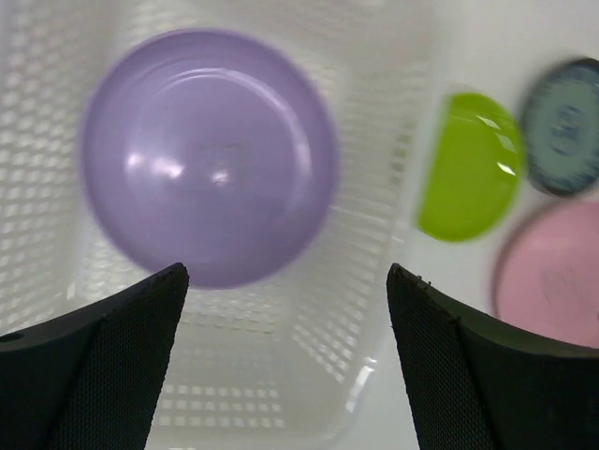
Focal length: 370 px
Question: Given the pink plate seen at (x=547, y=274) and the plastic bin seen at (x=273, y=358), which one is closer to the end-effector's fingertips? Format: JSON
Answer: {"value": "plastic bin"}

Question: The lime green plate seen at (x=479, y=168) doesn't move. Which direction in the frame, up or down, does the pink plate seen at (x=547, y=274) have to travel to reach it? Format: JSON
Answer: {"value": "up"}

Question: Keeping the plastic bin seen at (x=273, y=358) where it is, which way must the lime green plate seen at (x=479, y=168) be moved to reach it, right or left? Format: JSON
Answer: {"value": "left"}

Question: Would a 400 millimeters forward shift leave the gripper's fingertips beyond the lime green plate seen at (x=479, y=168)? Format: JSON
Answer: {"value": true}

